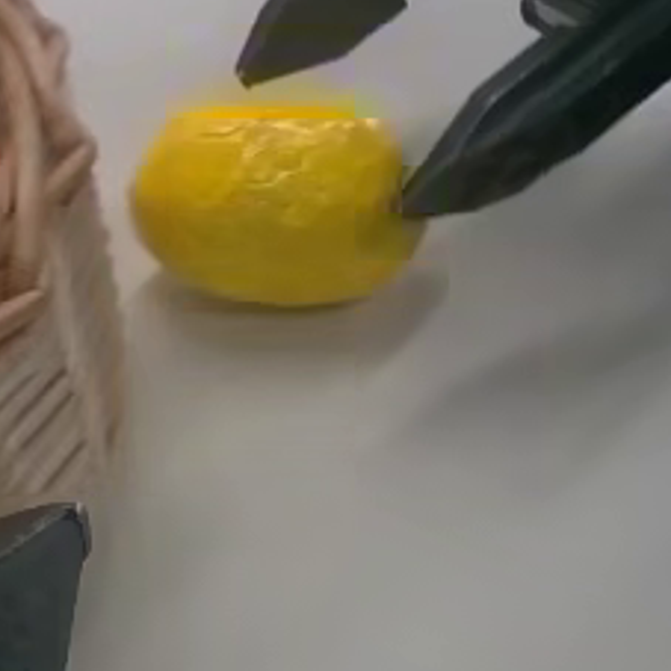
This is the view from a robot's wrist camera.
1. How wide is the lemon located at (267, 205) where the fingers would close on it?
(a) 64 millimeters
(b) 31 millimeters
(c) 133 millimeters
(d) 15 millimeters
a
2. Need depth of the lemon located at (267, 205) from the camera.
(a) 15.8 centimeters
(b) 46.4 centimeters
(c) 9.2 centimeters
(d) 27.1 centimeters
d
